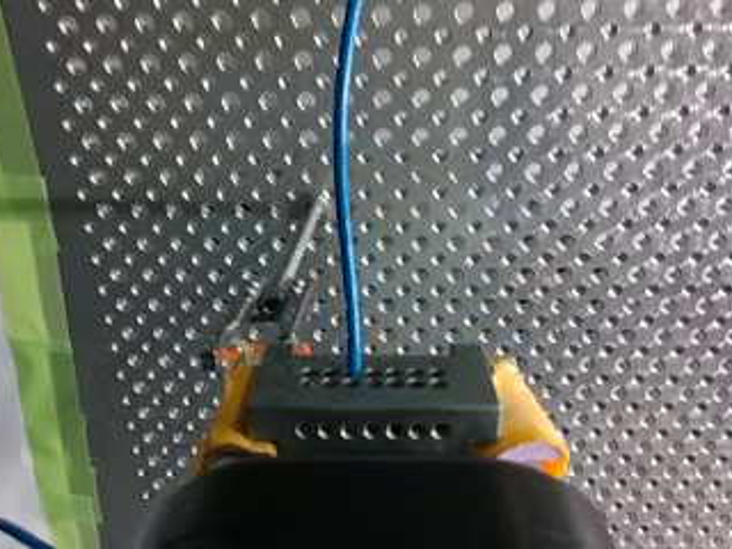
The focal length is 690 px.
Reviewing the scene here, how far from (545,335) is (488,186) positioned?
99mm

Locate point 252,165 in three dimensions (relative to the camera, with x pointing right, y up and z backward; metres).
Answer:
(-0.062, 0.059, -0.377)

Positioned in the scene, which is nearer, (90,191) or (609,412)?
(90,191)

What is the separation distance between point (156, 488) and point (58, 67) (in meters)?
0.282

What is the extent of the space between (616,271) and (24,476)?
0.419m

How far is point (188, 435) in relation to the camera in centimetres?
45.6

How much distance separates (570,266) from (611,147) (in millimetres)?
69

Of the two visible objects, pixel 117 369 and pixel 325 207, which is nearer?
pixel 325 207

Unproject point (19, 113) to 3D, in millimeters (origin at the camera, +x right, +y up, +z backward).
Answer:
(-187, 87, -375)

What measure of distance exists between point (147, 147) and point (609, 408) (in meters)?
0.313

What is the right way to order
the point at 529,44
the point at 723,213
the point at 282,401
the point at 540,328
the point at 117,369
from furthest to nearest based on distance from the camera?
the point at 117,369, the point at 540,328, the point at 723,213, the point at 529,44, the point at 282,401

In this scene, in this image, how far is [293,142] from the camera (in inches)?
14.60

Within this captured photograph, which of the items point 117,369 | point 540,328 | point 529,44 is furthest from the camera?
point 117,369

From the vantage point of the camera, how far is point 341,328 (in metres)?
0.415

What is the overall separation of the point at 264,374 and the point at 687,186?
0.316 metres

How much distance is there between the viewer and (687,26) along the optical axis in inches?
13.17

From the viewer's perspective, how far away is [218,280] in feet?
1.339

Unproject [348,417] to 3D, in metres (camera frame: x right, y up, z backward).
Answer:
(-0.003, -0.023, -0.108)

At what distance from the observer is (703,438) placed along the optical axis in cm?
43.0

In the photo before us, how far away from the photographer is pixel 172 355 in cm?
43.1

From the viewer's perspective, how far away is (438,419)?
0.355 ft

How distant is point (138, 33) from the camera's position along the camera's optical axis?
35.4 cm

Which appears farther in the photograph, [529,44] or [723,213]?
[723,213]
